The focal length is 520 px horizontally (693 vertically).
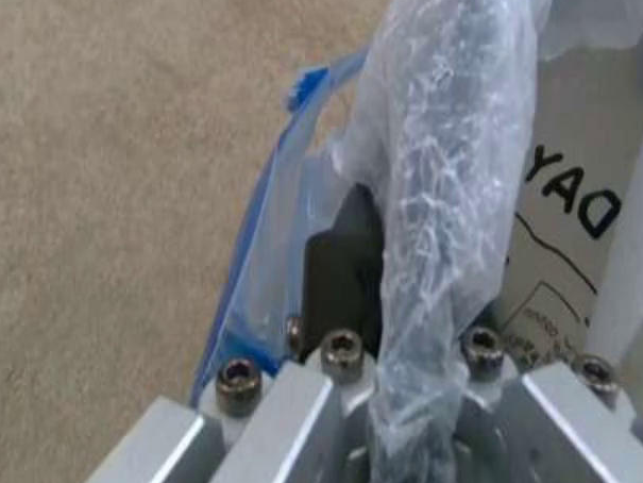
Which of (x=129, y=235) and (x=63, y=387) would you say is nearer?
(x=63, y=387)

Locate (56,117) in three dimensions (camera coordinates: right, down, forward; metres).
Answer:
(-0.223, -0.079, 0.439)

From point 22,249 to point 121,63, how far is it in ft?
0.521

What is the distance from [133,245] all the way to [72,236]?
0.147ft

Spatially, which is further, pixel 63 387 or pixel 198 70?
pixel 198 70

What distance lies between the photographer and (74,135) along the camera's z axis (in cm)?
43.7

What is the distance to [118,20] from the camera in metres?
0.493

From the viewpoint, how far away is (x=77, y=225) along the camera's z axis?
1.338 ft

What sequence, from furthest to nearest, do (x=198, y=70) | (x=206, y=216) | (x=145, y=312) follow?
(x=198, y=70)
(x=206, y=216)
(x=145, y=312)

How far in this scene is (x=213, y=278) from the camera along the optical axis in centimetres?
42.1

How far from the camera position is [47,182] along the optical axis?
415mm

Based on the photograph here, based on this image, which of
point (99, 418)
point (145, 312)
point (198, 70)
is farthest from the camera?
point (198, 70)

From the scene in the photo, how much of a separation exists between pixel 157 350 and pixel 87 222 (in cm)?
9.8

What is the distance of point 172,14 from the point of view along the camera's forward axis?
513 mm

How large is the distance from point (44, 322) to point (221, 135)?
7.36 inches

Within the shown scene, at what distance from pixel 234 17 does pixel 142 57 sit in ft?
0.332

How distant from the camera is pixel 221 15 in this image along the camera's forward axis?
0.529 meters

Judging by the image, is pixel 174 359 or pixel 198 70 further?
pixel 198 70

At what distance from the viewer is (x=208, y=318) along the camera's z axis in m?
0.411

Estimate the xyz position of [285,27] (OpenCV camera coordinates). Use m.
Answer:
(-0.038, -0.170, 0.546)

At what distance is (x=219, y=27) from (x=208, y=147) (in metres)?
0.114

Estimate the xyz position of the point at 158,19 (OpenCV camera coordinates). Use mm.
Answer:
(-159, -163, 507)

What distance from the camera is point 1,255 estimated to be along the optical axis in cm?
38.5
